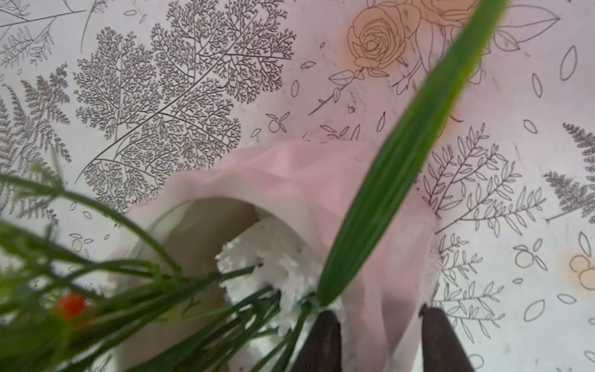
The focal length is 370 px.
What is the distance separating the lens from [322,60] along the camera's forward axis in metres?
0.17

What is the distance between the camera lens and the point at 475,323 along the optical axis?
0.493 ft

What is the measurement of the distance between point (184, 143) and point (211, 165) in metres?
0.02

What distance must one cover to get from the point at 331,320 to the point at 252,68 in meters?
0.13

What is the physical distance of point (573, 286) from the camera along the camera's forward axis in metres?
0.13

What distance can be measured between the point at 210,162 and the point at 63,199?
109mm

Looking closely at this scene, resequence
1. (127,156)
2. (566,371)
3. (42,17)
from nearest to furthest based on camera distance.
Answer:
(566,371) < (127,156) < (42,17)

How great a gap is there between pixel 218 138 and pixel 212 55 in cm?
3.9

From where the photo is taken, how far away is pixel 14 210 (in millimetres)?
287

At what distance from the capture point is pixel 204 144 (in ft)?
0.68

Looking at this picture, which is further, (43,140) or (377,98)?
(43,140)

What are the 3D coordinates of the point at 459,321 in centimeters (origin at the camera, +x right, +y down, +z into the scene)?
(6.8, 5.3, 15.4)

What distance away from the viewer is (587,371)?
132 millimetres

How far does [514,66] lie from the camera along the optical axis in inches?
4.99

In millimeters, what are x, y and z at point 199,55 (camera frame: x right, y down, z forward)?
(-49, -64, 200)

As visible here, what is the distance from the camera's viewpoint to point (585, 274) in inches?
4.98

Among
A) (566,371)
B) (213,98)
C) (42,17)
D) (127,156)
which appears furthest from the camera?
(42,17)

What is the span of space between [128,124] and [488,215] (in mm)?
196

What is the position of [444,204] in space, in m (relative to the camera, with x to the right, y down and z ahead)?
(0.062, 0.007, 0.149)

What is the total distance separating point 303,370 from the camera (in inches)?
3.20

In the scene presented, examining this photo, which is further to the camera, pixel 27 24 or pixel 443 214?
pixel 27 24

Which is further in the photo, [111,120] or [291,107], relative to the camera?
[111,120]
